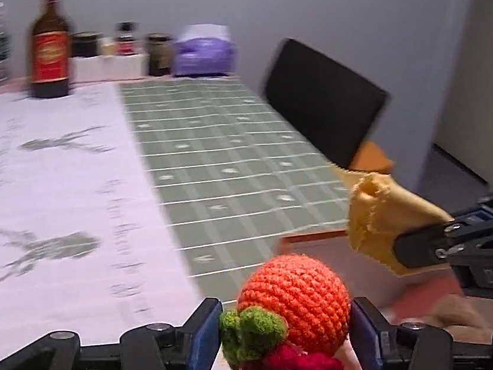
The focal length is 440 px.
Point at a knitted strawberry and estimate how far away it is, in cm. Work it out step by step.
Position in the image: (283, 332)
Edge pixels: (220, 322), (346, 335)
Apparent span = sqrt((346 - 220)**2 + (335 - 322)**2) = 127 px
Real span ~ 4.0 cm
Distance from the camera = focal length * real span / apparent span = 440 * 4.0 / 127 = 13.9 cm
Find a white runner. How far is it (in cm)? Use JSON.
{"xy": [57, 236], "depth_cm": 46.4}
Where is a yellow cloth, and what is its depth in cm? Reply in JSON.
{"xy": [384, 210], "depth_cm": 21.2}
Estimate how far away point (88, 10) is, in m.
0.890
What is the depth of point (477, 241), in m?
0.156
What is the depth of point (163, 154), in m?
0.672
